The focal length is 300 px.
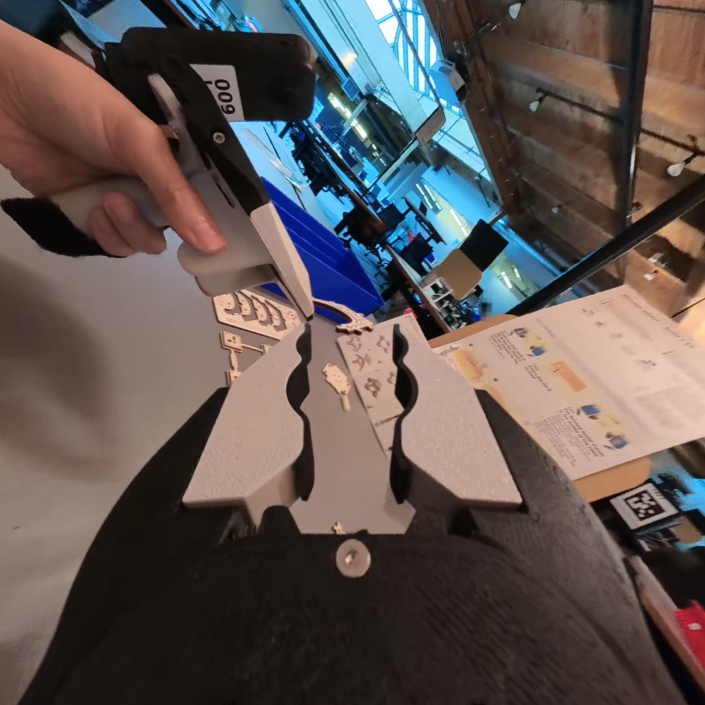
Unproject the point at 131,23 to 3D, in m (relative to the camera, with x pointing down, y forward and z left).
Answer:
(-0.982, 0.883, 0.659)

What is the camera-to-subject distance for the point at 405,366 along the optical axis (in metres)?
0.102

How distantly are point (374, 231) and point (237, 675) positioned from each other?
13.349ft

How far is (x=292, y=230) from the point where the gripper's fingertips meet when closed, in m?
0.578

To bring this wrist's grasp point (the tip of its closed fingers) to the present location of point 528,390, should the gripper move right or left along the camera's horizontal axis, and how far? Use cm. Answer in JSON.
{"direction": "right", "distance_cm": 29.4}

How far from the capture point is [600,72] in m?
3.116

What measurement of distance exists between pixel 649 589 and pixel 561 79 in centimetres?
478.9

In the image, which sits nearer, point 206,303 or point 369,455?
point 206,303

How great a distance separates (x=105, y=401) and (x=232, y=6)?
22.176ft

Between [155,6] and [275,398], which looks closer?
[275,398]

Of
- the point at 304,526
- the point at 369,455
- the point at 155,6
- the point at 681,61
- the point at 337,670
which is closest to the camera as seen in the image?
the point at 337,670

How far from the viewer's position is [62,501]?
0.572 feet

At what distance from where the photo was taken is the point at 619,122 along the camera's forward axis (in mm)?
3449

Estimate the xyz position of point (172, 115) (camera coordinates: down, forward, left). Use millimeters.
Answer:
(-126, 158, 96)

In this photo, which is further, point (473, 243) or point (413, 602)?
point (473, 243)

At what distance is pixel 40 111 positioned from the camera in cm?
13.8

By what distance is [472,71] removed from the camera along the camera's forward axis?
15.214ft

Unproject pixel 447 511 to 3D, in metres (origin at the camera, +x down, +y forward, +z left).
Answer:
(0.034, 0.064, -0.021)

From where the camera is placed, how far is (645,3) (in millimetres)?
2067

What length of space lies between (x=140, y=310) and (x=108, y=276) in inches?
1.79

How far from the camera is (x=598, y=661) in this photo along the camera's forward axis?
40 mm

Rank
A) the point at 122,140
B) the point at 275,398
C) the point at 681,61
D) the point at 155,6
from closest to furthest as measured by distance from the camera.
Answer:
the point at 275,398
the point at 122,140
the point at 155,6
the point at 681,61

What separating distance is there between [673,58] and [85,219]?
14.998 feet

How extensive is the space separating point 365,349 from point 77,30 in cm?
76.4

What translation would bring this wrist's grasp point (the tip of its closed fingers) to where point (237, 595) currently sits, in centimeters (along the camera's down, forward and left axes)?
(5.2, -10.7, 1.8)

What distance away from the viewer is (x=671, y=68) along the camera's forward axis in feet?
8.717

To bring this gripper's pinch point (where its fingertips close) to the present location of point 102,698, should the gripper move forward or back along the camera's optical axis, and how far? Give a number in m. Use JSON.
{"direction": "back", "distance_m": 0.116}
